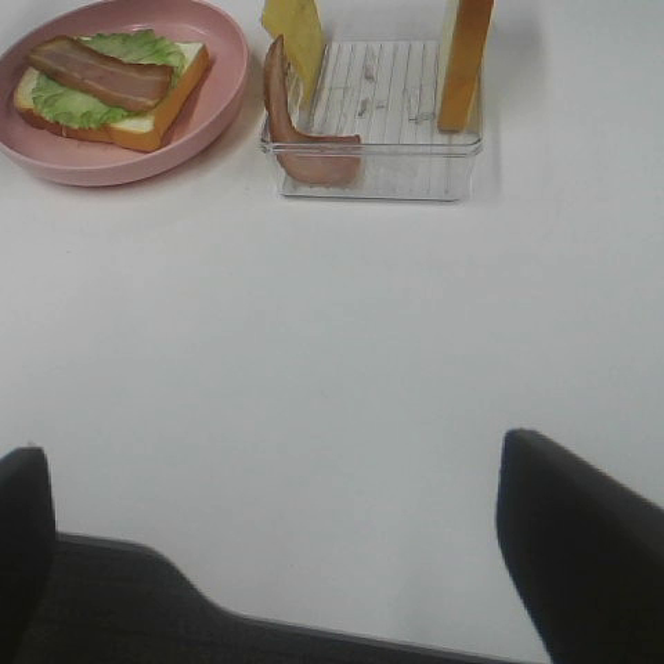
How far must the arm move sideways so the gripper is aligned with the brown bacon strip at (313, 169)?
right 1.4 inches
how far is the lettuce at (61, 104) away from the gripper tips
17.5 inches
